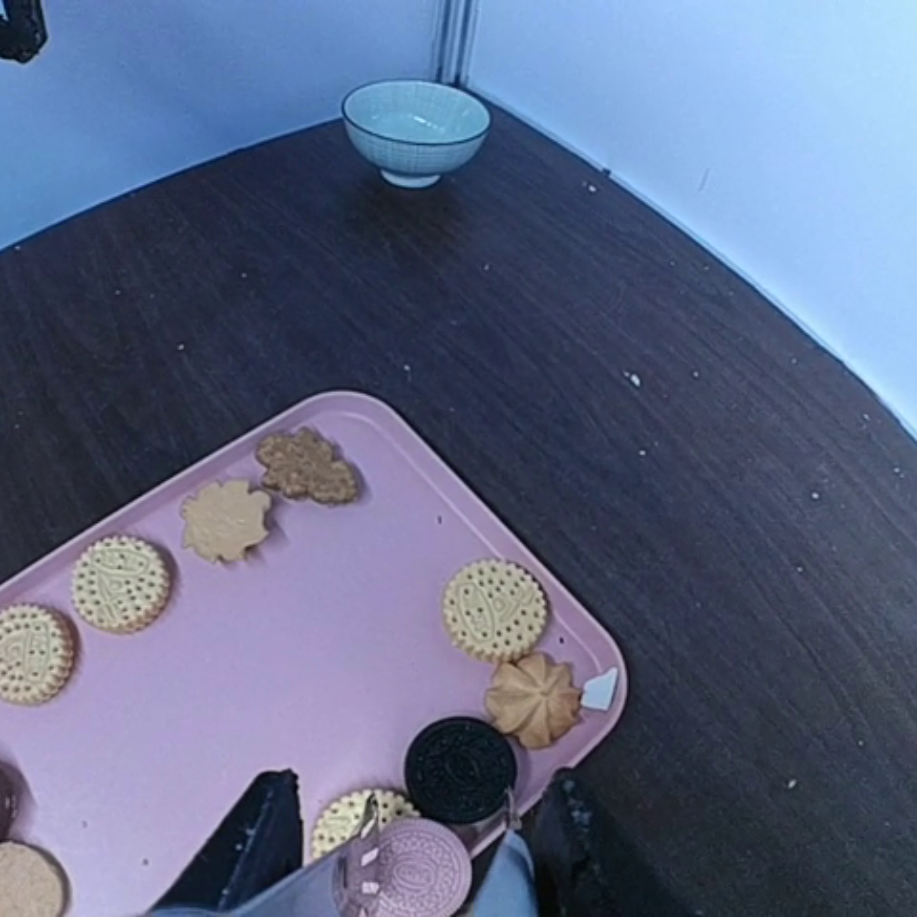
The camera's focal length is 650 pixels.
Operator: Suppose the planner flips the frame vertically. Which side, left or right, holds the flower-shaped cookie near 226,516?
A. left B. right
Robot: A
Operator: If your eyes travel down the frame, which of the round pink cookie near 425,858 or the flower-shaped cookie near 226,516 is the final one they meet?
A. the flower-shaped cookie B. the round pink cookie
Robot: B
Operator: After rotating the picture a whole turn, is the round pink cookie near 425,858 on the right or left of the flower-shaped cookie near 226,516?
A. left B. right
Robot: B
Operator: For a loop over y counting down from height-1 in top-left-origin pixel coordinates, which is reached first, the round pink cookie near 425,858 or the flower-shaped cookie near 226,516?
A. the flower-shaped cookie B. the round pink cookie
Robot: B
